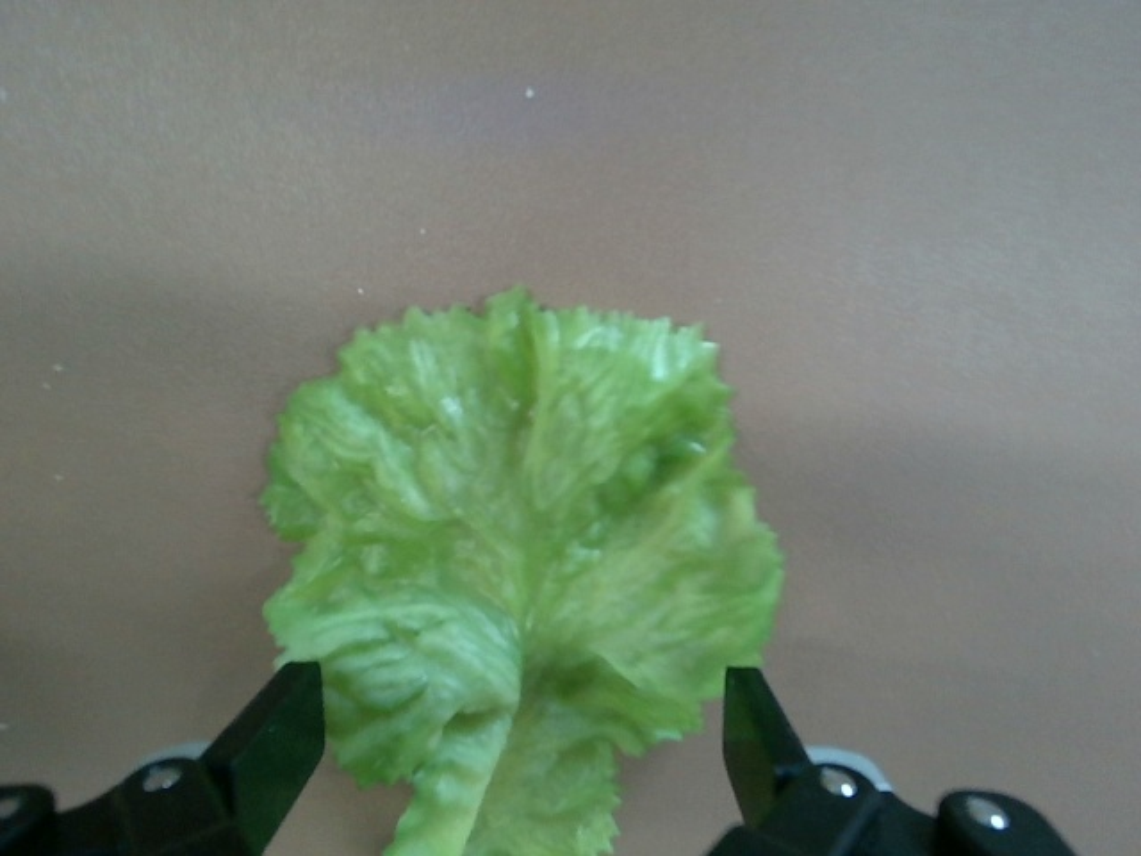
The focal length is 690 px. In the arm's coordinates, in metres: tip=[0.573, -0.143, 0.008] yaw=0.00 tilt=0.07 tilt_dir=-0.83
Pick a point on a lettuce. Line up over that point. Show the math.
Lettuce: at (517, 573)
Spot straight below the gripper: (529, 682)
Error right in the picture ≈ -0.001 m
Error up in the picture ≈ 0.026 m
Picture right, in the arm's axes = (cos(yaw), sin(yaw)) = (cos(0.00), sin(0.00)) = (1.000, 0.000)
Picture up, in the arm's axes = (-sin(yaw), cos(yaw)) = (0.000, 1.000)
Move = error right × picture right + error up × picture up = -0.001 × (1.000, 0.000) + 0.026 × (0.000, 1.000) = (-0.001, 0.026) m
Goal = tip + move = (0.573, -0.143) + (-0.001, 0.026) = (0.572, -0.117) m
Distance to move = √((-0.001)² + 0.026²) = 0.026 m
Already lined up (within 0.02 m)? 0.026 ≥ 0.02, so no
